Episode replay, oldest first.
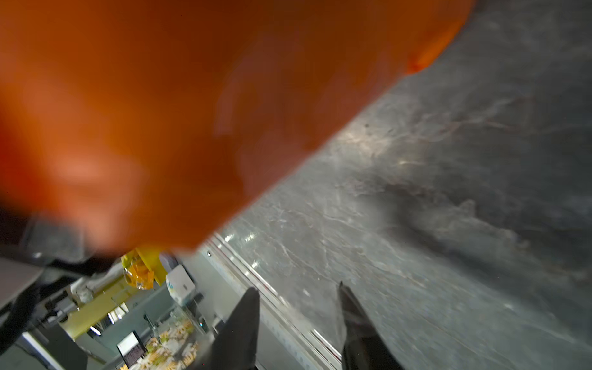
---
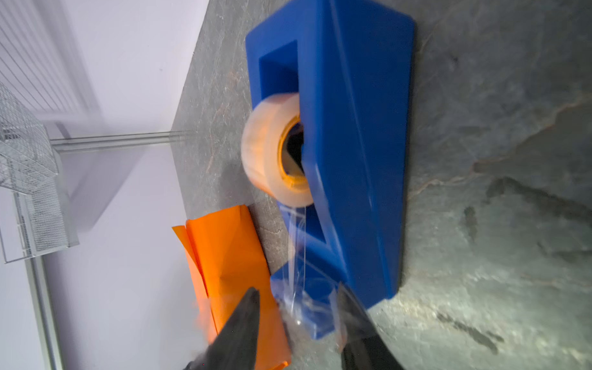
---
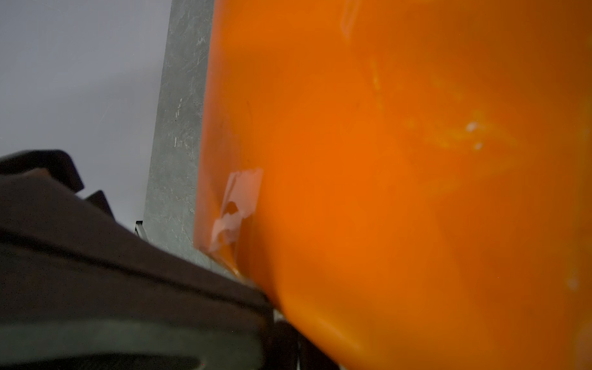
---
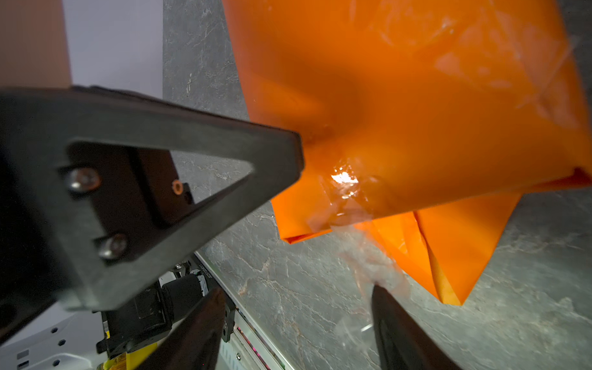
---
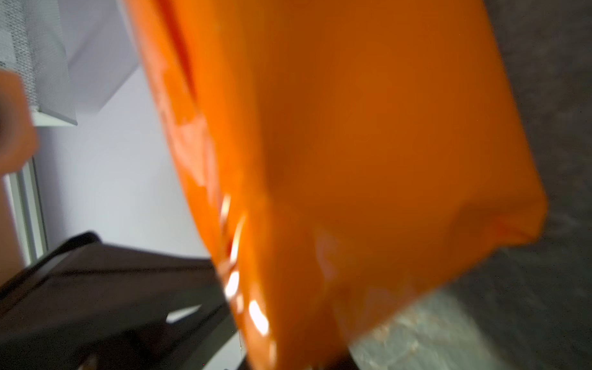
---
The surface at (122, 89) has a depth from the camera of 0.490 m.
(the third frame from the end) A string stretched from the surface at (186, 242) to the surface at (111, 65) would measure 0.396 m.
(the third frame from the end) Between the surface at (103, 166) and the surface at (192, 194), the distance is 0.319 m.
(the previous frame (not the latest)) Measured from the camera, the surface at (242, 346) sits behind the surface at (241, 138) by 0.278 m.
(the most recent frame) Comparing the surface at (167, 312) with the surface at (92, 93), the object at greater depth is the surface at (92, 93).
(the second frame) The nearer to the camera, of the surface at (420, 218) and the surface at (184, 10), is the surface at (420, 218).
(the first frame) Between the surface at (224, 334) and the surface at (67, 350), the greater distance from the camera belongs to the surface at (67, 350).
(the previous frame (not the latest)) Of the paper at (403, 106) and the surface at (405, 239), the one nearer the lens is the paper at (403, 106).
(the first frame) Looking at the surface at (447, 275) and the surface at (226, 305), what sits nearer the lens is the surface at (447, 275).
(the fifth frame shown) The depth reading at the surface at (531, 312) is 0.063 m.
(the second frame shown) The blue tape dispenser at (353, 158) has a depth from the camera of 0.092 m.
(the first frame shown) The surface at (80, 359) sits 0.763 m from the camera.
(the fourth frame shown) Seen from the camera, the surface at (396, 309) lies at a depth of 0.079 m.
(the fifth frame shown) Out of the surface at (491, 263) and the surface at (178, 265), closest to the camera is the surface at (491, 263).
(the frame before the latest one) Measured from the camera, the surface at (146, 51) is 0.477 m away.
